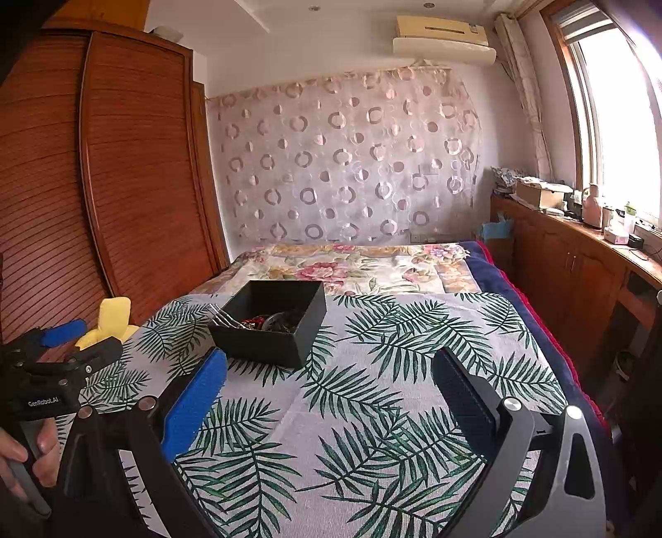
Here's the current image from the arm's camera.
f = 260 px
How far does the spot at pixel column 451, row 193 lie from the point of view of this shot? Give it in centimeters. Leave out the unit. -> 185.5
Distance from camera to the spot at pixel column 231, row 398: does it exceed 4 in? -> Yep.
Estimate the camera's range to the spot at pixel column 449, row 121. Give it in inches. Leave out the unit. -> 63.1
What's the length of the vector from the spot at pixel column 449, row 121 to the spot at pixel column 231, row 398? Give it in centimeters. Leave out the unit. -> 222.8
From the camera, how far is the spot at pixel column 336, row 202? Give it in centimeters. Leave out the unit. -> 209.0
